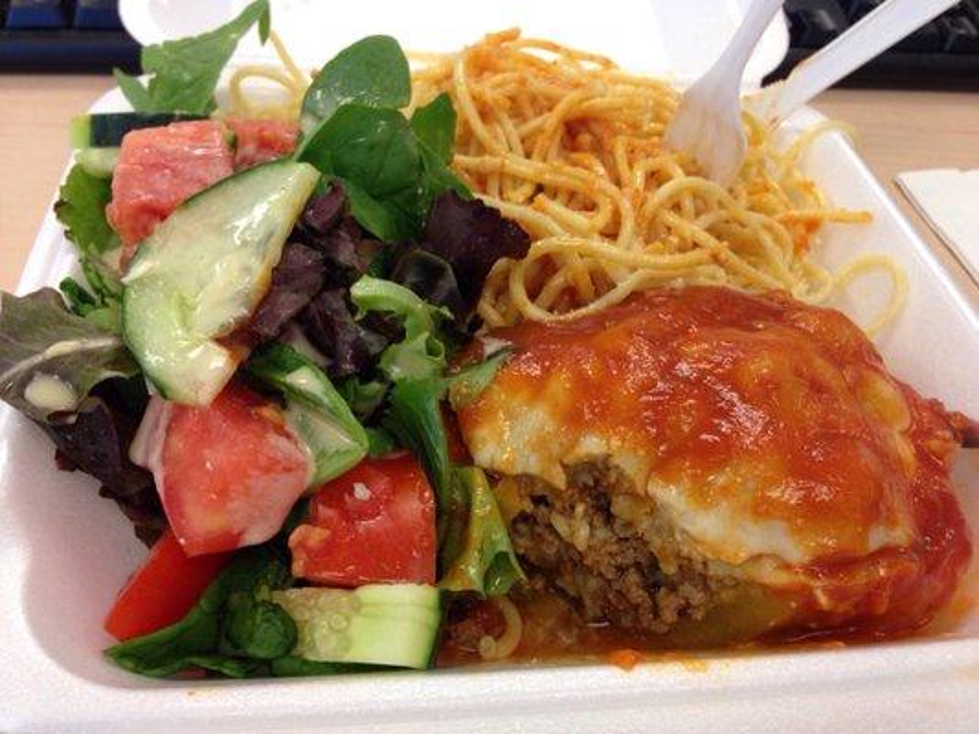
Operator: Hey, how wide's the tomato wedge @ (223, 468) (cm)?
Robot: The tomato wedge @ (223, 468) has a width of 3 centimeters.
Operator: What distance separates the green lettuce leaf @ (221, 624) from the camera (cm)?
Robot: The camera is separated from the green lettuce leaf @ (221, 624) by 27 centimeters.
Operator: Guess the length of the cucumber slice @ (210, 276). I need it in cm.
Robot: At its longest, the cucumber slice @ (210, 276) measures roughly 5 centimeters.
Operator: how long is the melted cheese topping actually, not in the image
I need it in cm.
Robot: The overall length of the melted cheese topping works out to 9 centimeters.
